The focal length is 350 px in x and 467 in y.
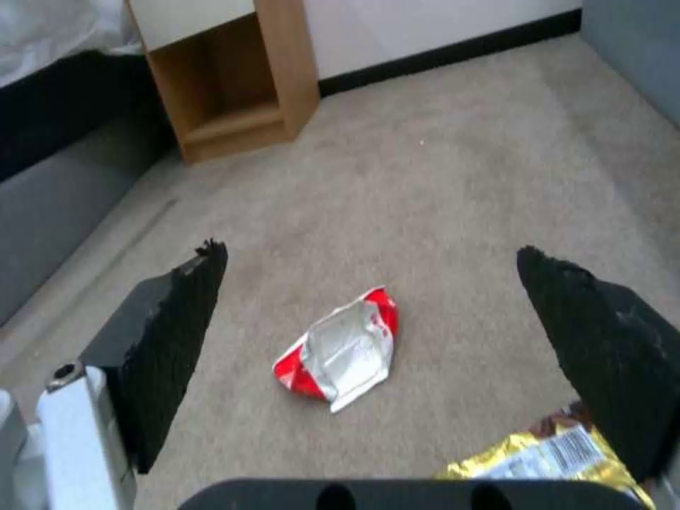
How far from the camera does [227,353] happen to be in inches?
18.92

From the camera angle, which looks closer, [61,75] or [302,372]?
[302,372]

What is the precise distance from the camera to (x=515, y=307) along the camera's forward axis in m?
0.402

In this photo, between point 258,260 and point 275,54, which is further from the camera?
point 275,54

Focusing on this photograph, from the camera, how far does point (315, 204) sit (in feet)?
2.344

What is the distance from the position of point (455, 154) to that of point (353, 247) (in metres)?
0.289

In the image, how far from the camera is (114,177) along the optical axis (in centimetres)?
107.3

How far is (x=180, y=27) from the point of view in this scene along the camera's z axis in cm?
95.2

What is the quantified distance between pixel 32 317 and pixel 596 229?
1.014 metres

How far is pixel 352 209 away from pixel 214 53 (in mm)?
925

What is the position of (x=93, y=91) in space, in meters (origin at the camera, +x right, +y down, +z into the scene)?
(-0.680, -0.342, 0.943)

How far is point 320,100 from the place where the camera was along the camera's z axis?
1247mm

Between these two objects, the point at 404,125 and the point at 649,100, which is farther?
the point at 404,125

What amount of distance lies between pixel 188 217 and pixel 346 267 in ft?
1.635

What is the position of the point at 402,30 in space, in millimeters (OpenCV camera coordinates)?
(206, -555, 1126)

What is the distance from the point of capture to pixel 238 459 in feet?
1.197

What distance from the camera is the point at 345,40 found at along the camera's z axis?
1.175m

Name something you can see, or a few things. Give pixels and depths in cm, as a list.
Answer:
- red-and-white packet (340, 351): 38.4 cm
- wooden nightstand (227, 86): 131.3 cm
- gold-and-black wrapper (539, 453): 28.4 cm
